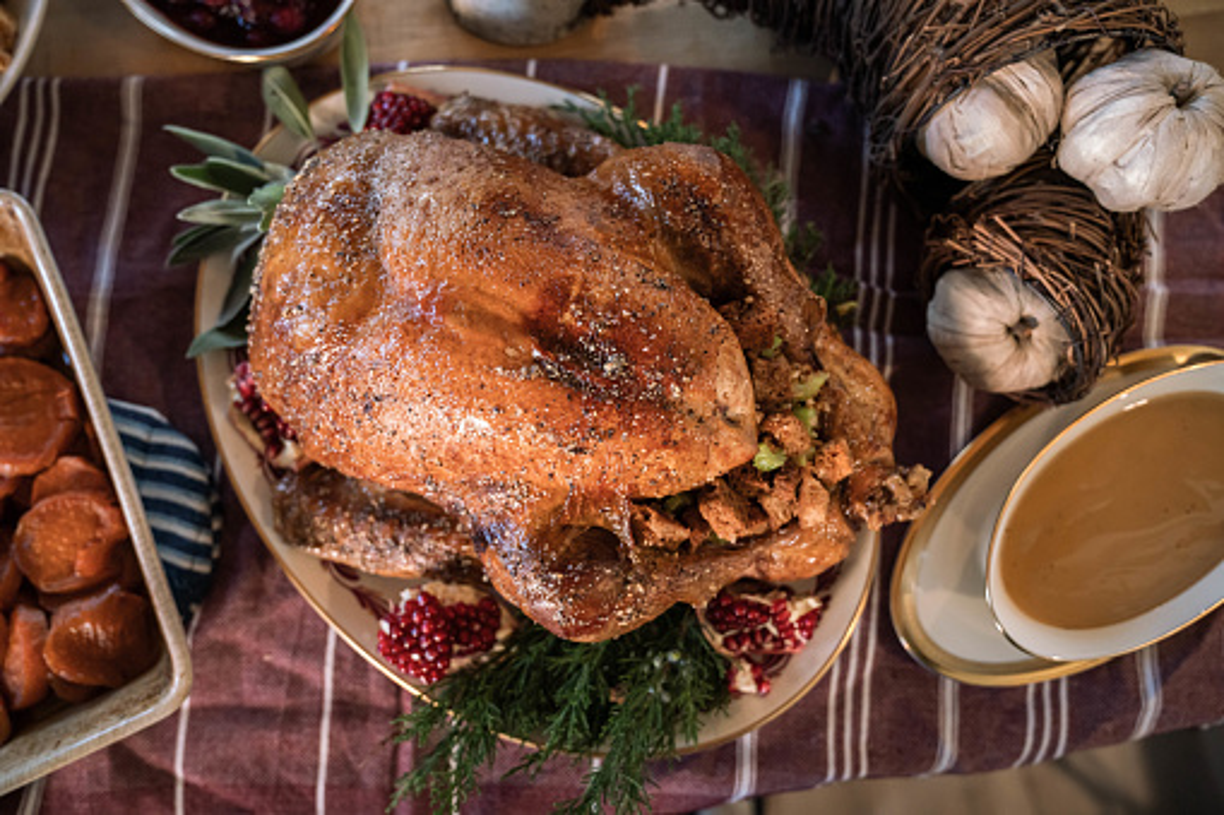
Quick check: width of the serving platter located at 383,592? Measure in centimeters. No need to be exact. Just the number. 35
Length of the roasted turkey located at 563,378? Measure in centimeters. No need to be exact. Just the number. 36
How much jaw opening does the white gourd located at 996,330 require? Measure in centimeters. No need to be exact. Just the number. 9
